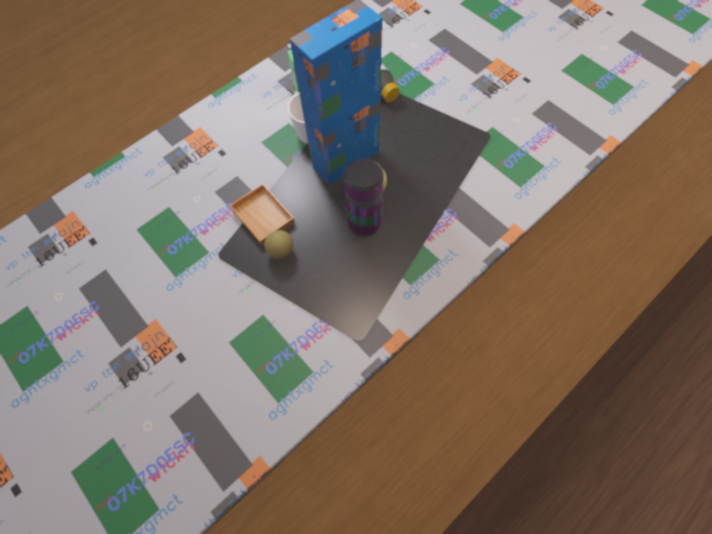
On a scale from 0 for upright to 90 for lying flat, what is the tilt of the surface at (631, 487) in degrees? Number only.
0
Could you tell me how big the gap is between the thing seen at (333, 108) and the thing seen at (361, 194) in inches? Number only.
2.5
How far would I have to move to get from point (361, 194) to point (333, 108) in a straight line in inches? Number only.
4.9
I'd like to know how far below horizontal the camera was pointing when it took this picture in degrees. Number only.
66
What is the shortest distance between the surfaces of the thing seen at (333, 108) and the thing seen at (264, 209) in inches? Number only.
3.3
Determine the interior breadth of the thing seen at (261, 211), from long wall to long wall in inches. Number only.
2.4
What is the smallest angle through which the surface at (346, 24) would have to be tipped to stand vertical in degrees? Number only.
90
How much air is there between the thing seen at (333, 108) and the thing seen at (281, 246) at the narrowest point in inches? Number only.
4.6
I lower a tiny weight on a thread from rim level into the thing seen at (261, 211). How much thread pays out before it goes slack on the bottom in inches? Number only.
0.5
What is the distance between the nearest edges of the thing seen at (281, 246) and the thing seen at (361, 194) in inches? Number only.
3.5
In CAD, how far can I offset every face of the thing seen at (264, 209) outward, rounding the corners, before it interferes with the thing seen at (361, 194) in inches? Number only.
3.3
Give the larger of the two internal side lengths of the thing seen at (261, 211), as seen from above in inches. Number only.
3.2
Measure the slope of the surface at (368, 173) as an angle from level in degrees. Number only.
0
